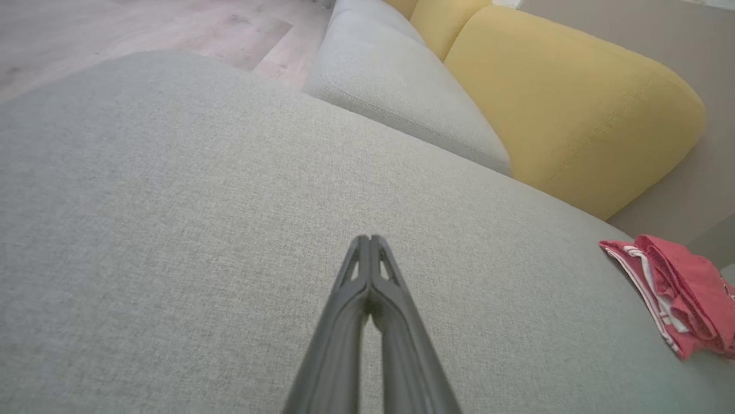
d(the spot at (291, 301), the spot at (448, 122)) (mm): 631
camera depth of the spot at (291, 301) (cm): 18.3
